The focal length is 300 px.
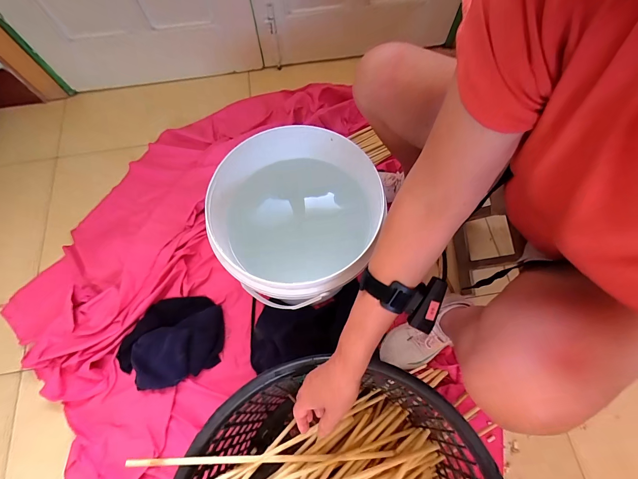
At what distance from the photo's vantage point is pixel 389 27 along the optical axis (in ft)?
2.93

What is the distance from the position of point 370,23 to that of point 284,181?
603 millimetres

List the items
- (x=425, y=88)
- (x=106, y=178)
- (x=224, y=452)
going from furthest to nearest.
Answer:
(x=106, y=178) → (x=224, y=452) → (x=425, y=88)

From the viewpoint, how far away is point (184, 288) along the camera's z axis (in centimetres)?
73.4

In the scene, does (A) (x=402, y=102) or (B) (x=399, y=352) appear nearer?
(A) (x=402, y=102)

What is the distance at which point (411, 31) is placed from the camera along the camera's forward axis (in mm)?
947

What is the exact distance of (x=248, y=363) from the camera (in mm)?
703

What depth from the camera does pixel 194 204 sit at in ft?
2.58

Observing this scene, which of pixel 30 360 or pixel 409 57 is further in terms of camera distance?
pixel 30 360

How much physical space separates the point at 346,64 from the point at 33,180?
101.9 cm

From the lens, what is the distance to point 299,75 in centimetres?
97.4

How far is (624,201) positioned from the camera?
190 mm

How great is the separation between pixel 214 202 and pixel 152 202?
1.337 feet

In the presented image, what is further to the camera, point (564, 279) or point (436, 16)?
point (436, 16)

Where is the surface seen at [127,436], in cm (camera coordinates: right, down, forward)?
(-40.2, 41.3, 62.9)

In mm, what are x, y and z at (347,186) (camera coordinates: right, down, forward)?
(61, -112, 632)

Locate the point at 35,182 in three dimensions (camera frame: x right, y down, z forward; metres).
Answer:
(-0.842, -0.168, 0.890)

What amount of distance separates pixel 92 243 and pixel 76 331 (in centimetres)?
21.6

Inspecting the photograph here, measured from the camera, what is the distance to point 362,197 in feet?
1.98

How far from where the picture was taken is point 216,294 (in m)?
0.74

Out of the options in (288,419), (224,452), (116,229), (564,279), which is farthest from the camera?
(116,229)

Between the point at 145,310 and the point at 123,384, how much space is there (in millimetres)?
162

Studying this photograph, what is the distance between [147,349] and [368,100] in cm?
66.9
